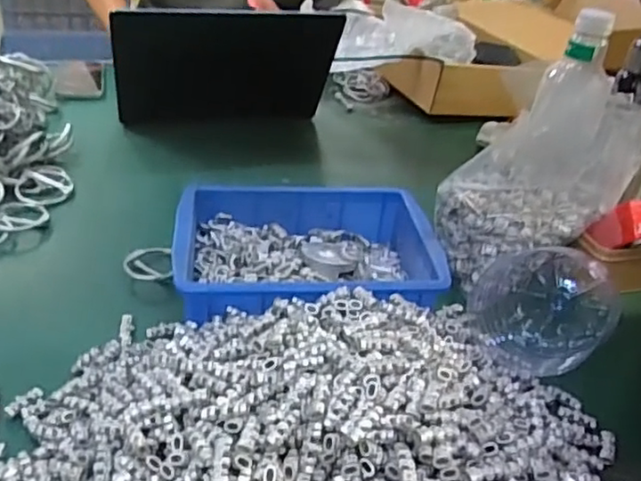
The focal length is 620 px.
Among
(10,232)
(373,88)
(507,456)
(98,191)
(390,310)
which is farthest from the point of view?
(373,88)

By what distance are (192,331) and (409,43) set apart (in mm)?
661

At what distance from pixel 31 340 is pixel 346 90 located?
27.56 inches

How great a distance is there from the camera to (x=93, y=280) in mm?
618

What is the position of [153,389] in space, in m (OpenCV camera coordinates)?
(-0.117, 0.104, 0.435)

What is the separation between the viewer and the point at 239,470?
363 millimetres

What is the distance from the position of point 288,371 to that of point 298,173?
0.482m

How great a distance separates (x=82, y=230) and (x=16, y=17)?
6.972 ft

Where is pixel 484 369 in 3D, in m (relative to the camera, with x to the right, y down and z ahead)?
(0.133, 0.104, 0.504)

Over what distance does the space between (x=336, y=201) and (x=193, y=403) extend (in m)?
0.316

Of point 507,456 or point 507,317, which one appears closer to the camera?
point 507,456

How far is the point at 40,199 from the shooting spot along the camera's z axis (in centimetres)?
71.8

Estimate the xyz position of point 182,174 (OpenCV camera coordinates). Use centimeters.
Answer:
(-18.0, -8.6, 81.0)

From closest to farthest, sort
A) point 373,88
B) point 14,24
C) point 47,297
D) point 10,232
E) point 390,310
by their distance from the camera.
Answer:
point 390,310, point 47,297, point 10,232, point 373,88, point 14,24

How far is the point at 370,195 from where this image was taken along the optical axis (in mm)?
679

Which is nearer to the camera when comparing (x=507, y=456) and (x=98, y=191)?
(x=507, y=456)

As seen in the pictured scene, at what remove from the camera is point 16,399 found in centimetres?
47.6

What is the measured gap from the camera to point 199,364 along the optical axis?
0.449 m

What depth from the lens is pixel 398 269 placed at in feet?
2.165

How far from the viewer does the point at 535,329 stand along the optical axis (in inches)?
23.16

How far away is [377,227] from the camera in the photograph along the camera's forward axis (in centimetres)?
69.4

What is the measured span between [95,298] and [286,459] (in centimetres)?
29.6

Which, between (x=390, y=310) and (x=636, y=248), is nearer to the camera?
(x=390, y=310)
